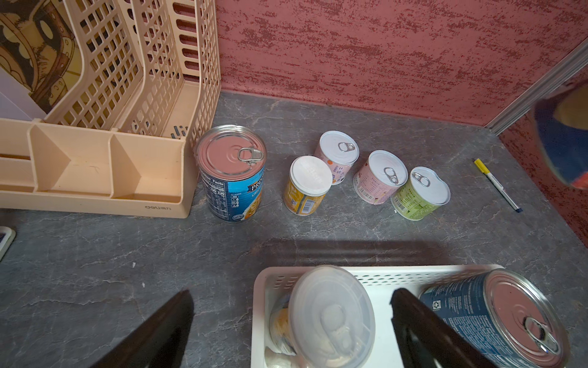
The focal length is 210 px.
**Question:** Say whether the arm needs to shift left or right to align with the yellow can located at <330, 315>.
**Answer:** Looks like right.

**Question:** Up or down in my own frame, to aim at the yellow can located at <330, 315>?
**Answer:** Down, in the camera frame.

**Question:** Camera distance of the yellow can located at <330, 315> (m)?
**Answer:** Its depth is about 0.150 metres.

